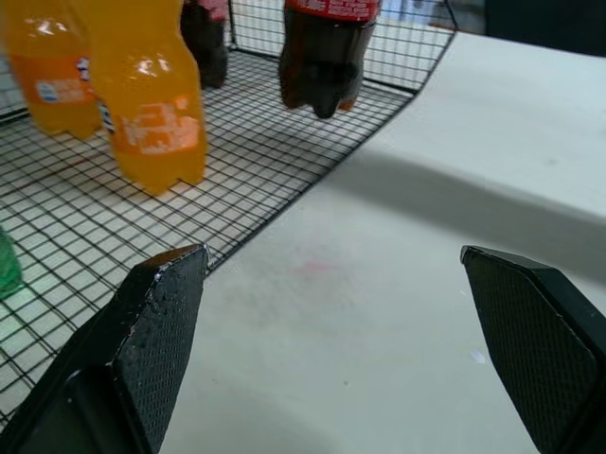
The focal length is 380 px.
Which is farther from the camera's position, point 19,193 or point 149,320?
point 19,193

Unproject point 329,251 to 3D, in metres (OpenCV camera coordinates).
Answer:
(0.016, 0.013, 0.221)

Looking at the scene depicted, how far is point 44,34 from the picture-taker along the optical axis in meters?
0.242

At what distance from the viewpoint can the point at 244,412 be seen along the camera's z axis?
150mm

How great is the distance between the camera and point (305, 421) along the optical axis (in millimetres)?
148

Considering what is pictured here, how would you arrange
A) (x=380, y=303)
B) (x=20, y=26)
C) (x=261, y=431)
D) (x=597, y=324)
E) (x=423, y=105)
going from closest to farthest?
(x=597, y=324) → (x=261, y=431) → (x=380, y=303) → (x=20, y=26) → (x=423, y=105)

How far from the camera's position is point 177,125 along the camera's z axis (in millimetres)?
222

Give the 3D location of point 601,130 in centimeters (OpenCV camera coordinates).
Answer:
(29.2, -9.6, 35.7)

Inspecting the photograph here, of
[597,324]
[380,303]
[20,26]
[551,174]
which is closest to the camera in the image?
[597,324]

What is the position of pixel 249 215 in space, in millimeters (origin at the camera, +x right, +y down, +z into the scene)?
(-34, -9, 243)

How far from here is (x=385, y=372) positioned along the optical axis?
6.51 inches

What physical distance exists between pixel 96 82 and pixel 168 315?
0.184 m

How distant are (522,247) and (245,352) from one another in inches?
7.05

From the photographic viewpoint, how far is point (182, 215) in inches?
9.45

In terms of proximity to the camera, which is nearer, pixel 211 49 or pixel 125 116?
pixel 125 116

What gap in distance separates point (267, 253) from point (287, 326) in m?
0.051

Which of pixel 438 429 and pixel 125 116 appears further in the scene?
pixel 125 116

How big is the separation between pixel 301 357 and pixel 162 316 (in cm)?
10.9

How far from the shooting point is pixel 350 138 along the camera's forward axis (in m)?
0.324

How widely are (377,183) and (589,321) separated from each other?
21.8 cm

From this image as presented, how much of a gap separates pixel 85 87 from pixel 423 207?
0.843 feet

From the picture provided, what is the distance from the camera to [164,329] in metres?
0.073

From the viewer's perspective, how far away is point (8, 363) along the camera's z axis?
16.2 centimetres
